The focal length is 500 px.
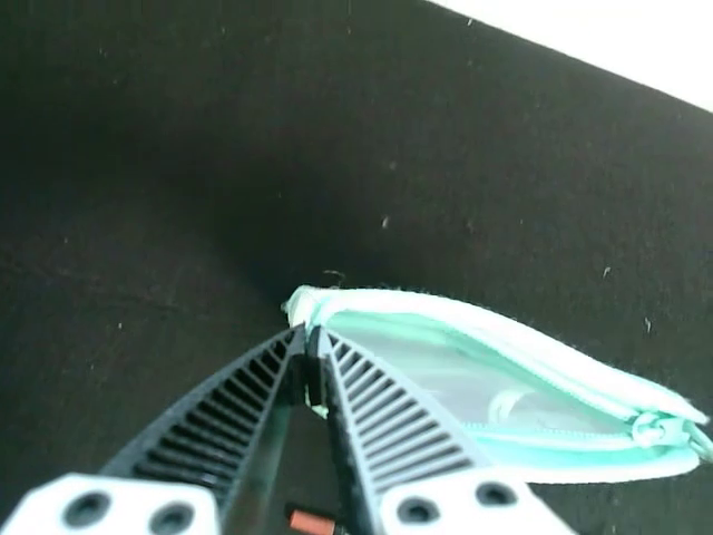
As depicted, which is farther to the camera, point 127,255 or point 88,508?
point 127,255

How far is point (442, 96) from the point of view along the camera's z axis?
27.8 centimetres

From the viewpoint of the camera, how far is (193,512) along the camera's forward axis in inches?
2.74

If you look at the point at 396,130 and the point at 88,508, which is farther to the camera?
the point at 396,130

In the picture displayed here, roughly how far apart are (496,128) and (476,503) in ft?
0.79

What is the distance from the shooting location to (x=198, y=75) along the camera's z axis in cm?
27.0

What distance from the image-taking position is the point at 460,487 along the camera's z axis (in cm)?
7.6

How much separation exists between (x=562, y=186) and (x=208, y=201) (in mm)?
192

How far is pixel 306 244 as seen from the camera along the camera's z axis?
26.6cm

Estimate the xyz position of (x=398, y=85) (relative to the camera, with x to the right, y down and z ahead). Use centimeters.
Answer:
(2.4, -9.9, 27.7)

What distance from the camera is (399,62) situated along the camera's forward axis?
0.912 ft

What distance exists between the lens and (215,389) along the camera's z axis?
10.7 cm

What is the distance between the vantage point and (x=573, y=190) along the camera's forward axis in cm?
28.0

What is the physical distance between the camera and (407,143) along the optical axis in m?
0.28

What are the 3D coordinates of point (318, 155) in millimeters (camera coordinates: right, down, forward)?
(-20, -60, 271)

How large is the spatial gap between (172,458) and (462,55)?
10.33 inches

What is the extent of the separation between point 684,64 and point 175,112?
28.8 cm

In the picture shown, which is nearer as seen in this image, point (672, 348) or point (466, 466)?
point (466, 466)

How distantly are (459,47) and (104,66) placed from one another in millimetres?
192

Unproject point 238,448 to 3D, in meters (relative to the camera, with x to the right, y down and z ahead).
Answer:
(-0.021, 0.033, 0.092)

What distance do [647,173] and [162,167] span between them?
0.874 ft
